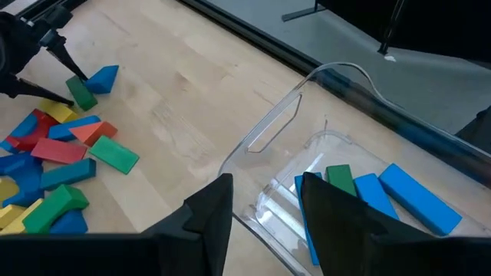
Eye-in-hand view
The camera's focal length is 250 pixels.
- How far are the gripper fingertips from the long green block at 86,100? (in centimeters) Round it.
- 40 centimeters.
